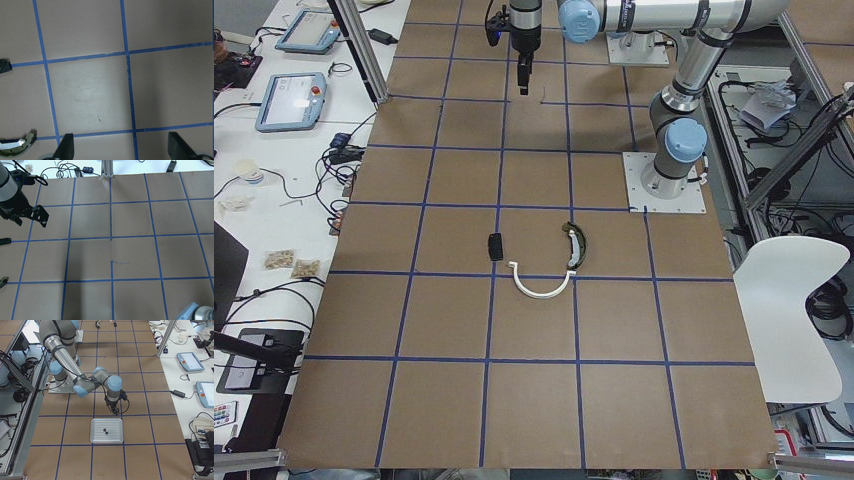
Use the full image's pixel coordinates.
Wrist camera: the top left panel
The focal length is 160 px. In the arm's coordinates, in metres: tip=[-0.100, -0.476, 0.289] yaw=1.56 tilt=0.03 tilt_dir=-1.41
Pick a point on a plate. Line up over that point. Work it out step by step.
Plate: pixel (5, 65)
Going straight down, the gripper lands at: (116, 87)
Offset right in the picture ~ -0.321 m
Offset up in the picture ~ 0.074 m
Picture right, in the arm's axes = (cos(yaw), sin(yaw)) = (cos(1.56), sin(1.56)) = (0.011, 1.000)
Picture up, in the arm's axes = (-sin(yaw), cos(yaw)) = (-1.000, 0.011)
Move = offset right * picture right + offset up * picture up = -0.321 * (0.011, 1.000) + 0.074 * (-1.000, 0.011) = (-0.078, -0.320) m
Goal = tip + move = (-0.100, -0.476) + (-0.078, -0.320) = (-0.178, -0.796) m
Length of the move = sqrt((-0.078)**2 + (-0.320)**2) = 0.329 m
Lined up already (within 0.02 m)? 0.329 >= 0.02, so no
